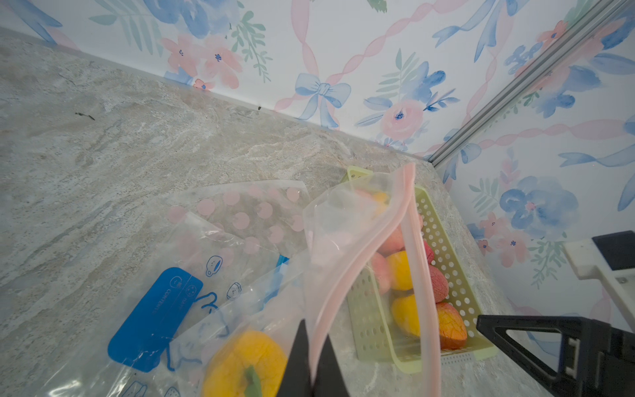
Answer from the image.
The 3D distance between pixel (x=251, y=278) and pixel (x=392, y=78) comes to 543 millimetres.
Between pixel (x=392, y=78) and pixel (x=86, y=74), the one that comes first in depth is pixel (x=86, y=74).
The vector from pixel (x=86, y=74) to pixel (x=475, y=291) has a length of 855 millimetres.
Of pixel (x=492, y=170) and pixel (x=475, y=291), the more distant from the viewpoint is pixel (x=492, y=170).
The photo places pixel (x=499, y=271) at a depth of 614 millimetres.
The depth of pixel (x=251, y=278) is 306 millimetres.
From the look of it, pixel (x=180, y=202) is 320 millimetres from the camera.
